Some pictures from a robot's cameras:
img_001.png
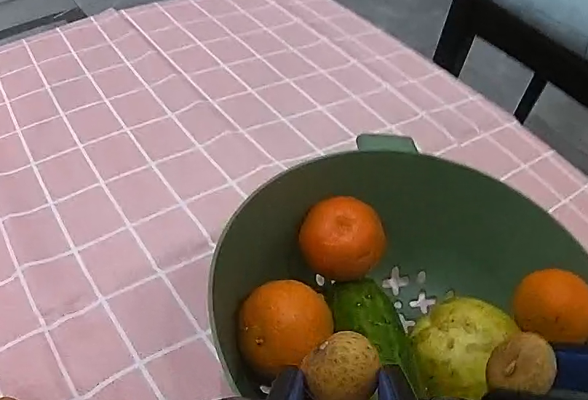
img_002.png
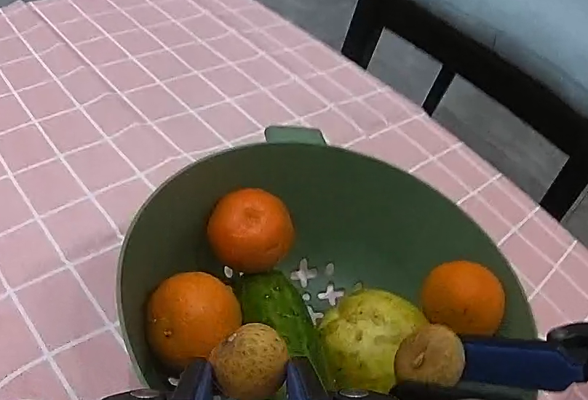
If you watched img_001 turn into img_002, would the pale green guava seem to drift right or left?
Left
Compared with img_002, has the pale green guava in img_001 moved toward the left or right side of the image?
Right
